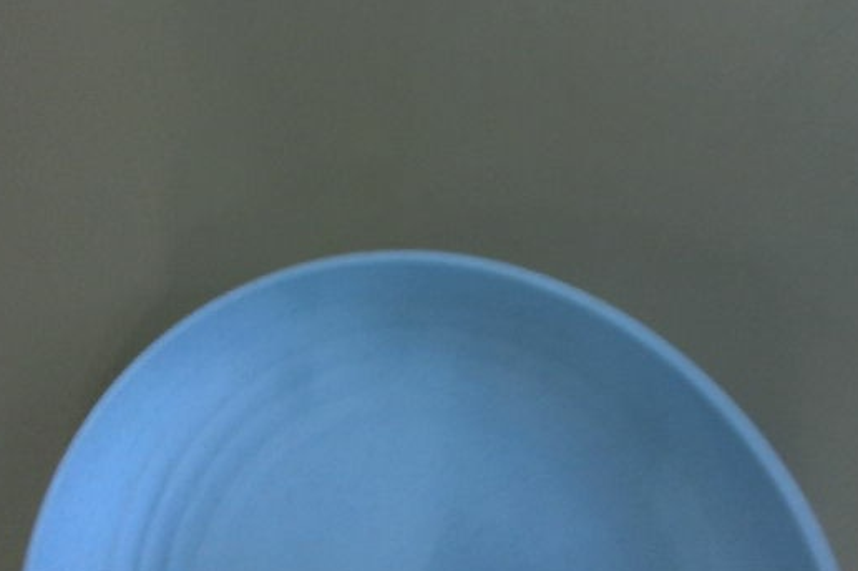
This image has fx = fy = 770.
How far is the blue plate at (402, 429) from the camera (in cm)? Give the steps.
Actual size ≈ 18.0 cm
Edge pixels: (82, 429), (754, 429)
Size in pixels = 754 - 82 = 672 px
Depth = focal length · actual size / size in pixels = 770 · 18.0 / 672 = 20.6 cm
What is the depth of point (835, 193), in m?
0.21
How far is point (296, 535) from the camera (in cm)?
23.0
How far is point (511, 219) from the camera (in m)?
0.23
